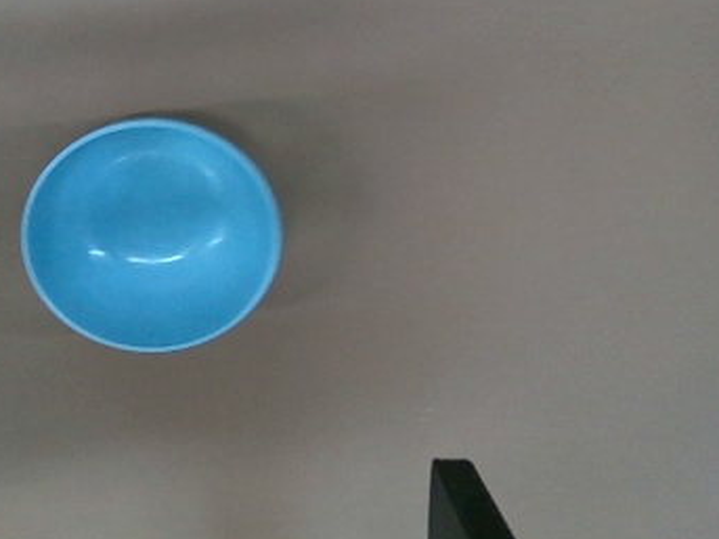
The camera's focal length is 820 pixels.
Which vertical line of a 3x3 composition grid lies farther from the blue bowl located at (151,221): left or right? Right
If a crop mistakenly cut the blue bowl located at (151,221) out of the photo, which half was removed, left or right? Left
